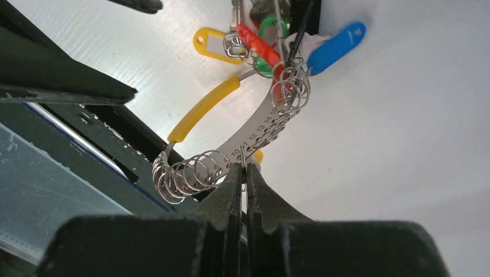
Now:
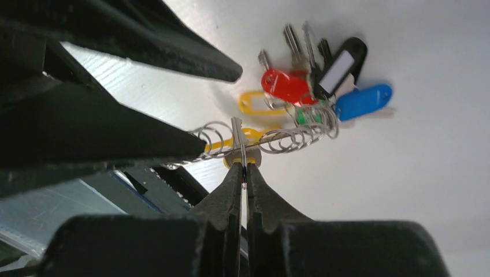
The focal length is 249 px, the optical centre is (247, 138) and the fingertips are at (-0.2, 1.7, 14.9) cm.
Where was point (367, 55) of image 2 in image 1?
out of view
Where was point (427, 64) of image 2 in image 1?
out of view
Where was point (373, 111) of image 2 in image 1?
[349, 51]
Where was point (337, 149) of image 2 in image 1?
[316, 110]
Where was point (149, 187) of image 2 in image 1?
[140, 173]
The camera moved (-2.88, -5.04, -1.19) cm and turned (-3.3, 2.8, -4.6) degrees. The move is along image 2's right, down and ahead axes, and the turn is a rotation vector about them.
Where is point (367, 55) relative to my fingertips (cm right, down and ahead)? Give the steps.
Match in image 1: out of view, so can't triangulate
Estimated depth ≈ 18.3 cm
Right of the camera = (x − centre x) × depth / focal length = (367 − 247) × 18.3 / 249 = 8.8 cm
Down from the camera = (y − centre y) × depth / focal length = (55 − 138) × 18.3 / 249 = -6.1 cm
From the fingertips = (right, down, depth) − fingertips = (8.8, -6.1, 18.3) − (-0.2, 1.7, 14.9) = (9.0, -7.8, 3.4) cm
Between the fingers? no
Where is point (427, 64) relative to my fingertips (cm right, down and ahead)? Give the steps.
Match in image 1: out of view, so can't triangulate
Estimated depth ≈ 18.1 cm
Right of the camera ≈ 13.3 cm
Down from the camera ≈ -5.4 cm
From the fingertips = (right, down, depth) − fingertips = (13.3, -5.4, 18.1) − (-0.2, 1.7, 14.9) = (13.5, -7.1, 3.2) cm
Between the fingers? no
